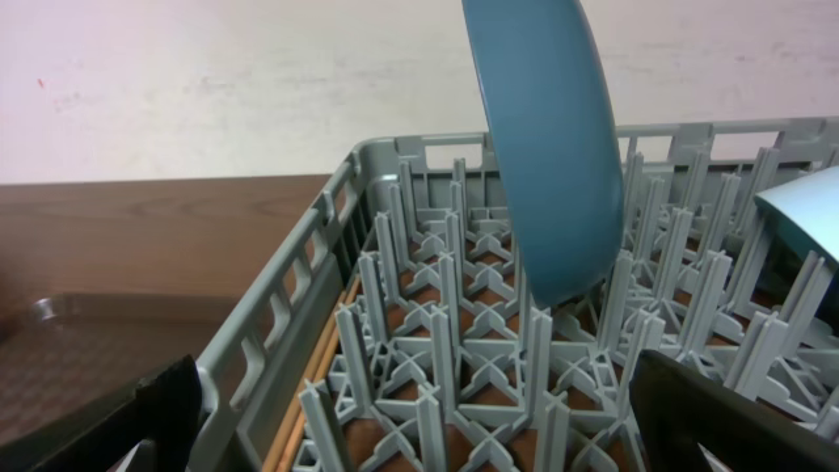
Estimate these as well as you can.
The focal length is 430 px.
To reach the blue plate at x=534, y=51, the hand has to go right.
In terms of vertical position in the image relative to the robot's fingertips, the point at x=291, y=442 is further down.
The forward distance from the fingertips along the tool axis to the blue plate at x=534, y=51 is 10.8 cm.
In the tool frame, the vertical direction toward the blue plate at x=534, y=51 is up.
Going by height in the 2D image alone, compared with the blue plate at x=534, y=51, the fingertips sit lower.
